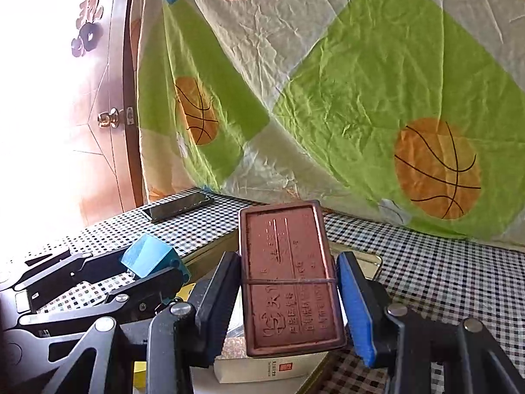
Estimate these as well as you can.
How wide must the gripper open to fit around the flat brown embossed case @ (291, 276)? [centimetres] Approximately 4.1 cm
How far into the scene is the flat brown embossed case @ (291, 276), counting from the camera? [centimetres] Approximately 11.0 cm
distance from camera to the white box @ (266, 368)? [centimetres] Approximately 16.9 cm
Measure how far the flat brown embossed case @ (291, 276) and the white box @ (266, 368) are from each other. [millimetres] Approximately 116 mm
